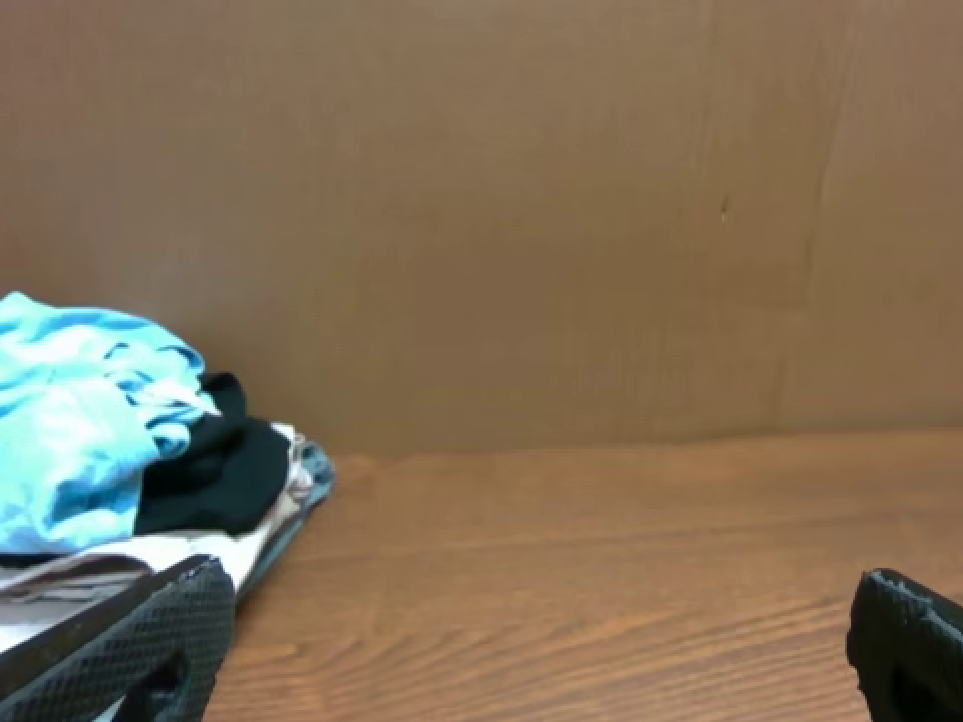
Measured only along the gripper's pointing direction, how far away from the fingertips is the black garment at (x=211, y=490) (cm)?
26.4 centimeters
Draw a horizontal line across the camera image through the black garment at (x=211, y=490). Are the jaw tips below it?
yes
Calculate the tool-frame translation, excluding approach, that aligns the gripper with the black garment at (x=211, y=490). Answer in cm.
left: 21.3 centimeters and down: 18.3 centimeters
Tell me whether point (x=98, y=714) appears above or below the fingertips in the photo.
below
